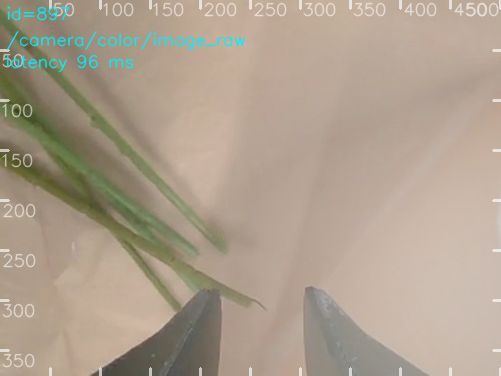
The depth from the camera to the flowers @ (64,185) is 27.1 centimeters.
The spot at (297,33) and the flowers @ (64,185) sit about 14.0 centimeters from each other.
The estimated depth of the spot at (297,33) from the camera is 28.7 centimeters.
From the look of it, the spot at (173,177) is 28.0 centimeters from the camera.
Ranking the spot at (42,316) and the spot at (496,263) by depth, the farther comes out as the spot at (496,263).
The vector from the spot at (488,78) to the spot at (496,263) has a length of 10.7 centimeters.
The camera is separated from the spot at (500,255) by 31.5 centimeters.
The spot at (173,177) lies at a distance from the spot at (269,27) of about 9.1 centimeters.
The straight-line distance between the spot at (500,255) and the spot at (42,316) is 25.8 centimeters.
